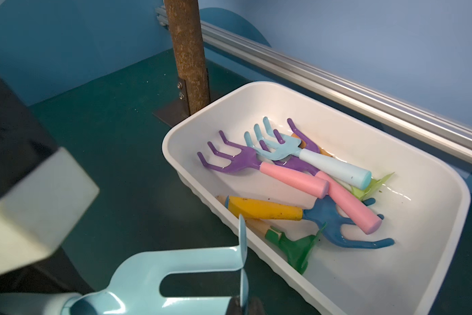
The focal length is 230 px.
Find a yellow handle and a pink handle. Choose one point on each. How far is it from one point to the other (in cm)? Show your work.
Yellow handle: at (253, 209), depth ≈ 31.0 cm
Pink handle: at (314, 186), depth ≈ 32.2 cm
Difference in the image plane ≈ 9.2 cm
Depth difference = 32.2 − 31.0 = 1.2 cm
Straight-line distance = √(difference in the image plane² + depth difference²) = √(9.2² + 1.2²) = 9.3 cm
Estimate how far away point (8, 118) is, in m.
0.067
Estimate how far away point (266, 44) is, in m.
0.511
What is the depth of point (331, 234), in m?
0.308
